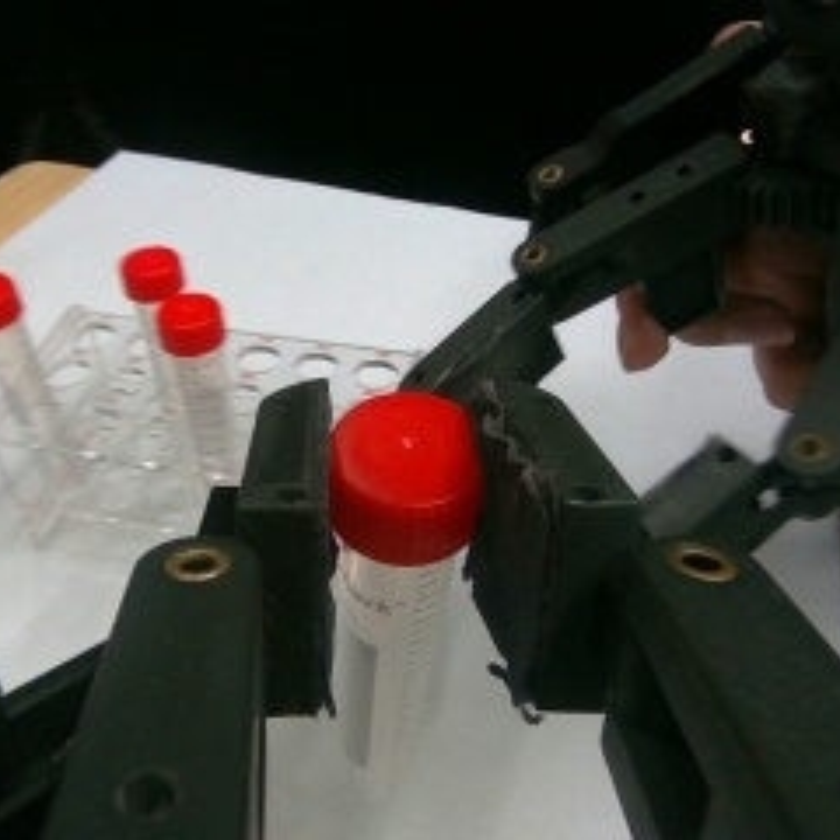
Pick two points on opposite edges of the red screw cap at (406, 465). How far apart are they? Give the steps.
Real size: about 2.0 cm
Endpoints: (406, 393), (406, 565)
Apparent size = 565 - 393 = 172 px
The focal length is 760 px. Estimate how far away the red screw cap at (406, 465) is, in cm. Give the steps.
Depth = focal length * real size / apparent size = 760 * 2.0 / 172 = 8.8 cm
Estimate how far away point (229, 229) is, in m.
0.510
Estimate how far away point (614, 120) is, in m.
0.171
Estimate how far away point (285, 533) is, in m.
0.072
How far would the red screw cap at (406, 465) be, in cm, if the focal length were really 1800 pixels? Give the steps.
Depth = focal length * real size / apparent size = 1800 * 2.0 / 172 = 20.9 cm
